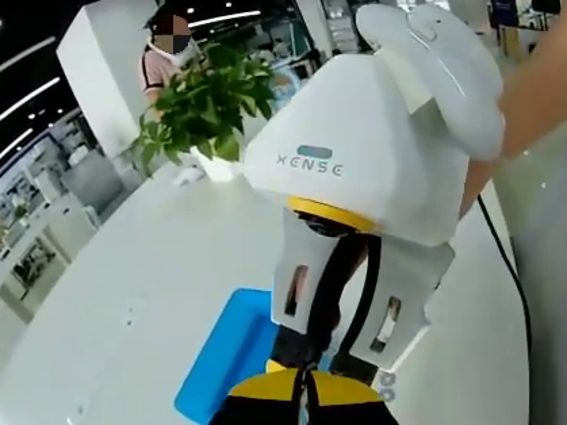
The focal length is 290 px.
Please report the distance between the lens and point [209, 353]. -> 0.286 m.
Please report the distance between the lens and the potted plant at [203, 103]. -> 0.564 m.
Please report the distance between the lens and the blue container at [223, 353]. -> 0.303 m.
Please report the distance between the lens and point [100, 206]. -> 2.107 m.
Please report the distance between the lens and point [307, 330]. -> 0.139 m.
Please report the distance between the lens and point [291, 130]. -> 0.076 m.
Depth estimate for point [341, 3], please. -> I'd say 4.406 m.
Next, the distance between point [341, 3] and the blue container at [223, 353]. -> Around 6.042 m.
